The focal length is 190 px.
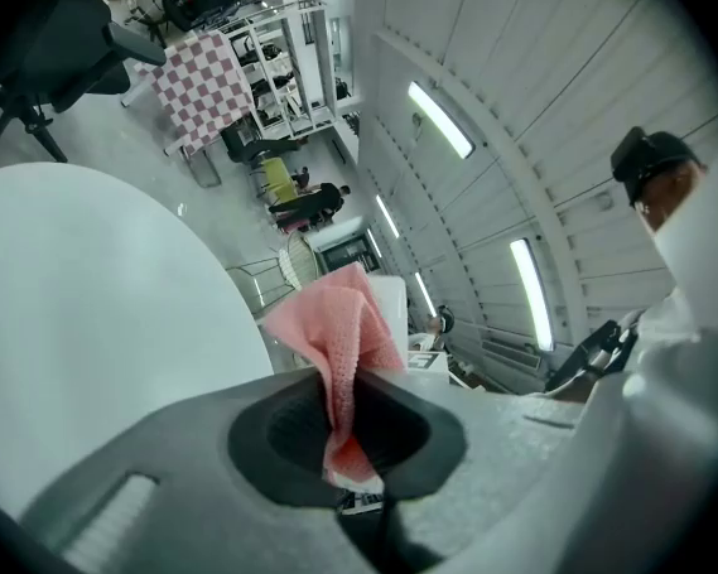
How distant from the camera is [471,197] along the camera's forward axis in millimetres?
2354

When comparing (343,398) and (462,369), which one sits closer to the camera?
(343,398)

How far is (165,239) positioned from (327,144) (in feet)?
16.828

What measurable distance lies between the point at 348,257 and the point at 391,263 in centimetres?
107.8

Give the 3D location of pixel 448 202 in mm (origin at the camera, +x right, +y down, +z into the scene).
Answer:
(1487, -1363, 2833)

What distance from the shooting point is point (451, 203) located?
110.03 inches

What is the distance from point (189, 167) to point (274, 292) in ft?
5.022

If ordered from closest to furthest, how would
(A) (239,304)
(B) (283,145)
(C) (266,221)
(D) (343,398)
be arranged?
(D) (343,398) → (A) (239,304) → (B) (283,145) → (C) (266,221)

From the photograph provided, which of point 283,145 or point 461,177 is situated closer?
point 283,145

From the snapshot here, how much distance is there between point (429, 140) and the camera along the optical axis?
2394mm

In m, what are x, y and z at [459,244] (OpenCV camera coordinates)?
(1.762, -0.726, 3.095)

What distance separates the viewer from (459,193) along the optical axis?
2500 millimetres

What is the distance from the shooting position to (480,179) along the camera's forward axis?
2040 millimetres

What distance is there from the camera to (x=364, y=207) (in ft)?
14.118

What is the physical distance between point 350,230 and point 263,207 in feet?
6.406

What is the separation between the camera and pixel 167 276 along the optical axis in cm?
17.4

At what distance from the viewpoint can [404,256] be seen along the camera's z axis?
15.087 feet
